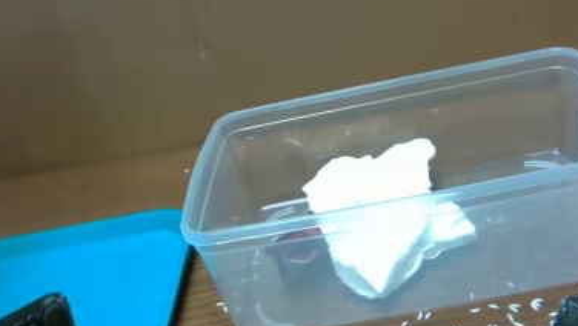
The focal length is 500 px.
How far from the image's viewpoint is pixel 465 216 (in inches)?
11.08

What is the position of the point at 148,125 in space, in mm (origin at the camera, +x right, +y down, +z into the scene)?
(-183, -50, 659)

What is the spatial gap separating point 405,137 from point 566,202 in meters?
0.185

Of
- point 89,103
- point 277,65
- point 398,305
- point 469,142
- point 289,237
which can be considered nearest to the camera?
point 289,237

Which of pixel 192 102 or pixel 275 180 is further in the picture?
pixel 192 102

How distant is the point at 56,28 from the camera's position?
1.967ft

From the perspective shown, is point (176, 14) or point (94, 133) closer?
point (176, 14)

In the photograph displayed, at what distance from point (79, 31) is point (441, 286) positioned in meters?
0.508

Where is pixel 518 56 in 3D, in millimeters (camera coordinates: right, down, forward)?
(200, -93, 419)

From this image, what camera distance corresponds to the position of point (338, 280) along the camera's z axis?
311mm

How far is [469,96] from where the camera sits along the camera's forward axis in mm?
430

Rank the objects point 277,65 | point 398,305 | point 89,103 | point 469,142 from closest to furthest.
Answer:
point 398,305 → point 469,142 → point 277,65 → point 89,103

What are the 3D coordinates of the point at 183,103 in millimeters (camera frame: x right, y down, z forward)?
(-133, -76, 640)

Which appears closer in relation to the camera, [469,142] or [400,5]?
[469,142]

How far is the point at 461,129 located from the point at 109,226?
0.348 meters

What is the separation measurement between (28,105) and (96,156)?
0.105m

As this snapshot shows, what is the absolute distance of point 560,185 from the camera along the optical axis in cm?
27.2

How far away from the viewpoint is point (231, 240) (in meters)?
0.291

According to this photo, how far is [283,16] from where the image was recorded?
22.65 inches

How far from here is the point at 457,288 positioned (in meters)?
0.317

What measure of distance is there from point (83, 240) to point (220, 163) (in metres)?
0.196

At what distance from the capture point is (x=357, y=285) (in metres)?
0.313

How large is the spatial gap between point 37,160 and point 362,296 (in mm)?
549
